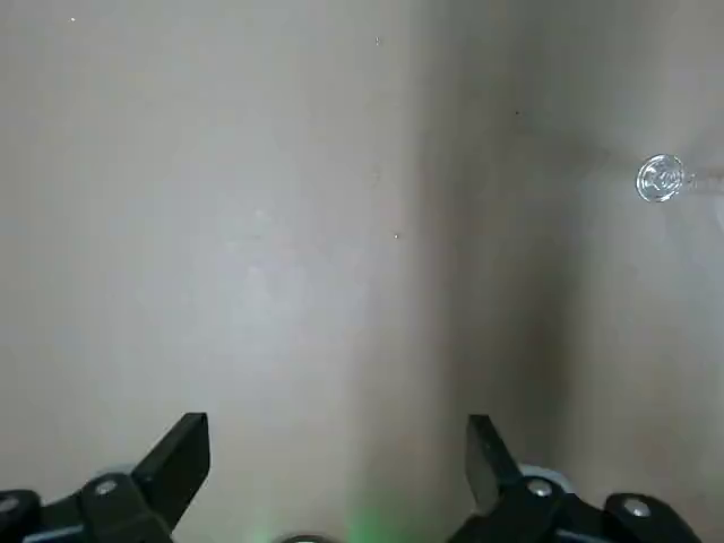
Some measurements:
Estimate how far from the lens the cylinder near (661,178) is. -> 567 mm
What distance is the point at (550,283) from the camera at? -> 598 mm
Say the depth of the point at (42,268). -> 578 mm
From the camera, how far is the point at (690,378)? -> 638 mm
How far is the cylinder near (661,178) located from the point at (42,268)? -> 823 mm
Camera-to-point at (132,511) range? -> 86 mm
